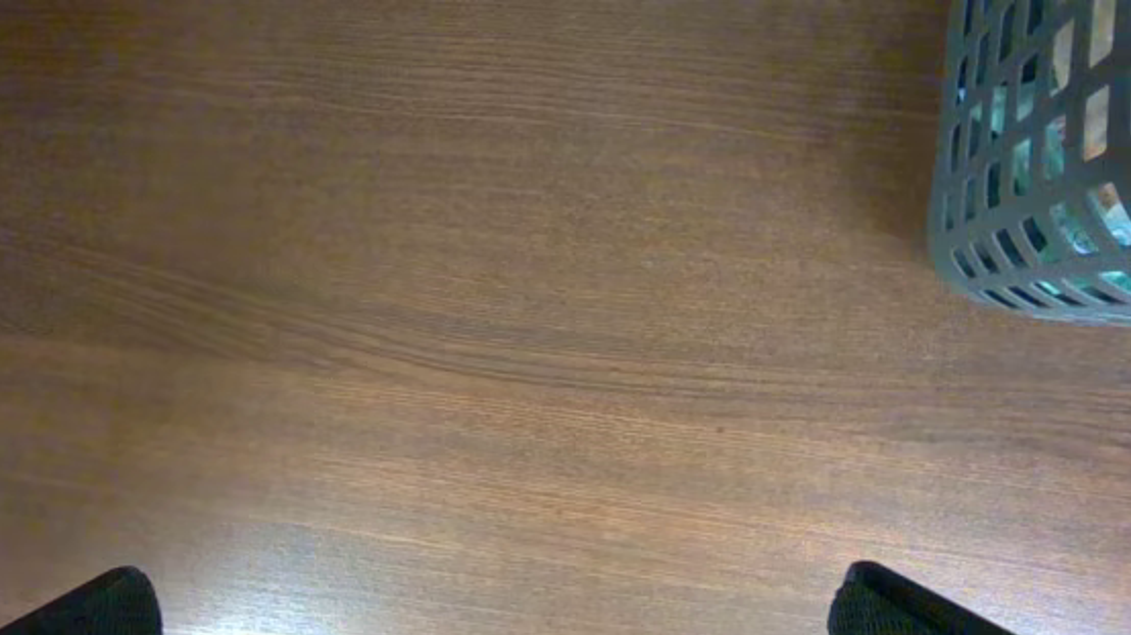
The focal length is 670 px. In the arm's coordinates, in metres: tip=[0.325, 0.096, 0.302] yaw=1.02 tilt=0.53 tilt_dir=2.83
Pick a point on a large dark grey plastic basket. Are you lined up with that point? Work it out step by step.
Large dark grey plastic basket: at (1048, 180)
Spot straight below the gripper: (580, 454)
Offset right in the image ~ 0.176 m
Offset up in the image ~ 0.114 m
Image right, in the arm's axes = (cos(yaw), sin(yaw)) = (cos(1.02), sin(1.02)) = (0.523, 0.852)
Image up, in the arm's axes = (-sin(yaw), cos(yaw)) = (-0.852, 0.523)
Move = offset right * image right + offset up * image up = 0.176 * (0.523, 0.852) + 0.114 * (-0.852, 0.523) = (-0.005, 0.210) m
New position = tip + move = (0.325, 0.096) + (-0.005, 0.210) = (0.320, 0.306) m
Length of the move = sqrt((-0.005)**2 + 0.210**2) = 0.210 m
Lined up (within 0.02 m)? 0.210 >= 0.02, so no
